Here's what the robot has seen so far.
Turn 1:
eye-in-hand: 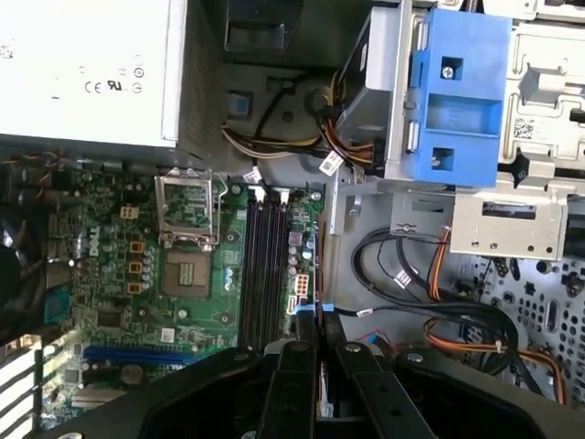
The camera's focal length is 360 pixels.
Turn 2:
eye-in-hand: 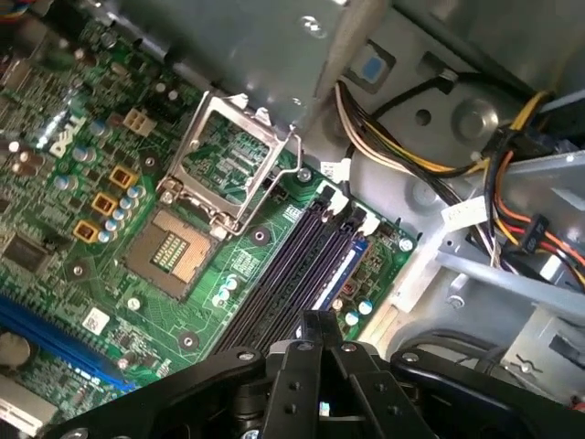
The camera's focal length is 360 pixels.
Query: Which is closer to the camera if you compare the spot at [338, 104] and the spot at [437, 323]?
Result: the spot at [338, 104]
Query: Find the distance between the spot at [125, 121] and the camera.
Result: 18.9 centimetres
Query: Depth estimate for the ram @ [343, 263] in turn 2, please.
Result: 20.4 centimetres
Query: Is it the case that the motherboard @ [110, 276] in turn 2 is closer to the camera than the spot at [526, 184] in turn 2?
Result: no
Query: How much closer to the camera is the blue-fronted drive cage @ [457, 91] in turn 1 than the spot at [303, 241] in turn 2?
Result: 3.2 centimetres
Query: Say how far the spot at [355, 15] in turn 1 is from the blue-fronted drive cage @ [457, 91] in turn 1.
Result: 7.2 centimetres
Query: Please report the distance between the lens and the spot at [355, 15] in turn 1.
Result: 19.7 centimetres
